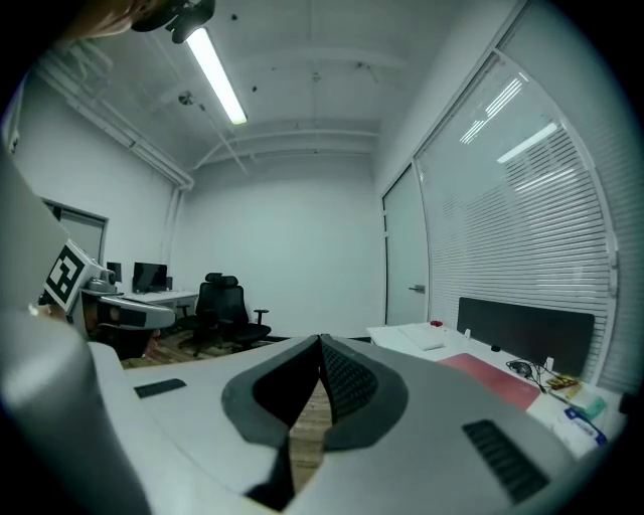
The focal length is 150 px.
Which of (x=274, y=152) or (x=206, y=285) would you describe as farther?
(x=274, y=152)

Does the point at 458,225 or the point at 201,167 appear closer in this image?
the point at 458,225

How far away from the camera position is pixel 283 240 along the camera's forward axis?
2184mm

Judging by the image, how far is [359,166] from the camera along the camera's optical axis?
2.284 meters

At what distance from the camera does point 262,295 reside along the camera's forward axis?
213.3 centimetres

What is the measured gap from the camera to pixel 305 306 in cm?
211.3

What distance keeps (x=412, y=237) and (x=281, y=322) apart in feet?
6.631

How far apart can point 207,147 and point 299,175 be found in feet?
5.895

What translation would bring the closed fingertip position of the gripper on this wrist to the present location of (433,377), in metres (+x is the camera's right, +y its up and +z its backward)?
(0.054, 0.003, 0.060)

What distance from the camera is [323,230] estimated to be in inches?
86.05

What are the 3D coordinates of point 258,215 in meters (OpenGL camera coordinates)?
(-1.003, 0.689, -2.217)

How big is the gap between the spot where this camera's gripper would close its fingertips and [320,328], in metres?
2.194

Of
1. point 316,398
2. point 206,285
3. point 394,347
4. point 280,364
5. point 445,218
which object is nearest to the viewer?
point 280,364

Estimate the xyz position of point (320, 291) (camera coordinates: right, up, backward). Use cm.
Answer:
(-2.8, -44.4, -212.2)

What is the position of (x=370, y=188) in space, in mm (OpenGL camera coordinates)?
(773, 1142, -2242)

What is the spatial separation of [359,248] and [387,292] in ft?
2.367

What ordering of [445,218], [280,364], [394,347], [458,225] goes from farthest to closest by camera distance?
[445,218] → [458,225] → [394,347] → [280,364]

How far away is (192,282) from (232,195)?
164.1 cm

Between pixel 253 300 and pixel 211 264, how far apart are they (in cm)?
93.3

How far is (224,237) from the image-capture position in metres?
2.193

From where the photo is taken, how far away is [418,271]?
4.269 feet

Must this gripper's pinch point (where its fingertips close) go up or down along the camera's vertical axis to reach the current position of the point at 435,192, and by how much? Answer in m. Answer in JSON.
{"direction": "up", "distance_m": 0.606}

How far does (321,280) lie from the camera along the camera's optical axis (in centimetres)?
213.2

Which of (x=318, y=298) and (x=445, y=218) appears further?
(x=318, y=298)

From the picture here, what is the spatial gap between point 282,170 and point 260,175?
38.9 cm

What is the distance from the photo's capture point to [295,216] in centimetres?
220.9

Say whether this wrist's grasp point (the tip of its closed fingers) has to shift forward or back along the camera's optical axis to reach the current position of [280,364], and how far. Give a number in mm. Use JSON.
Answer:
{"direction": "back", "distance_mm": 41}
